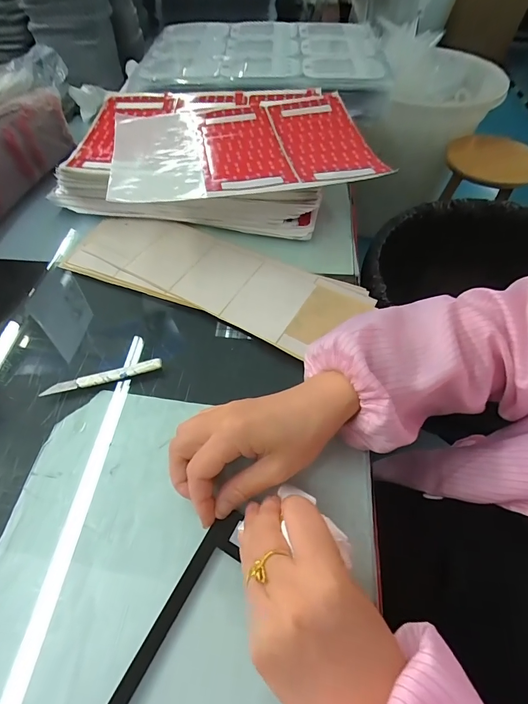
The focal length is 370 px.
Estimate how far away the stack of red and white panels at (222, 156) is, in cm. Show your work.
Opposite edges: (79, 145), (389, 173)
Real size across the view ≈ 42.0 cm
Size in pixels = sqrt((389 - 79)^2 + (173 - 145)^2) = 311 px
Depth = focal length * real size / size in pixels = 370 * 42.0 / 311 = 50.0 cm
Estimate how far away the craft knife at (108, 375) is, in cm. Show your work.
Opposite edges: (39, 394), (162, 363)
Real size across the view ≈ 11.9 cm
Size in pixels = sqrt((162 - 39)^2 + (394 - 363)^2) = 127 px
Depth = focal length * real size / size in pixels = 370 * 11.9 / 127 = 34.7 cm
